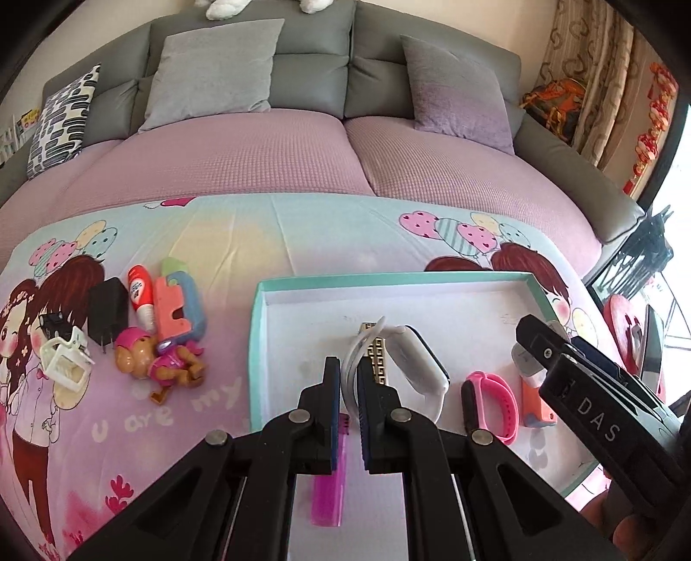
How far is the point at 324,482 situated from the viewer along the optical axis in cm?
13.7

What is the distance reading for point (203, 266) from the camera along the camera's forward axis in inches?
9.23

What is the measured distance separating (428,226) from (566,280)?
0.241 metres

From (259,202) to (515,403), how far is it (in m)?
0.352

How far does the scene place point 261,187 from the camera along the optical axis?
36.5 cm

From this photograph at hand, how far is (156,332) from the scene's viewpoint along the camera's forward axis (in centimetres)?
17.7

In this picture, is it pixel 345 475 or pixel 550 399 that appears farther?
pixel 345 475

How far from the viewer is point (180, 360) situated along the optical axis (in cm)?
16.3

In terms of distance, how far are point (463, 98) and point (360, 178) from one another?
548 mm

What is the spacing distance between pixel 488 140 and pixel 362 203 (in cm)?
68.2

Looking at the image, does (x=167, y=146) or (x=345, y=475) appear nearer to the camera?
(x=345, y=475)

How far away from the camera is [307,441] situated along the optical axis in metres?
0.073

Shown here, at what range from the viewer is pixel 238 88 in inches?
20.25

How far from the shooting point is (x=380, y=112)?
2.347 ft

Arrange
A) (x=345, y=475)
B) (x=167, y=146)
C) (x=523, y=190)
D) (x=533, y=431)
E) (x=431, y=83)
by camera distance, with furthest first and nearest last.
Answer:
(x=431, y=83), (x=523, y=190), (x=167, y=146), (x=533, y=431), (x=345, y=475)

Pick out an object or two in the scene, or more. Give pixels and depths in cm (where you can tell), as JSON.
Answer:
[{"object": "smartwatch", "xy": [417, 367], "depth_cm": 11.2}, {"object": "magenta lighter", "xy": [331, 483], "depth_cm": 13.7}, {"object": "gold patterned block", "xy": [375, 358]}, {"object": "cartoon-print cloth", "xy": [302, 242], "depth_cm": 27.1}, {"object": "red-and-white tube", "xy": [141, 296], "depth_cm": 18.7}, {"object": "tray", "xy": [389, 283], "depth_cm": 22.6}]

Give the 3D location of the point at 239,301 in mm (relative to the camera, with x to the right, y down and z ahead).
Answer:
(-92, 4, 220)

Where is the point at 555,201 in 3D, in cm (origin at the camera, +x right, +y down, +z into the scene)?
(59.6, -26.9, 53.6)
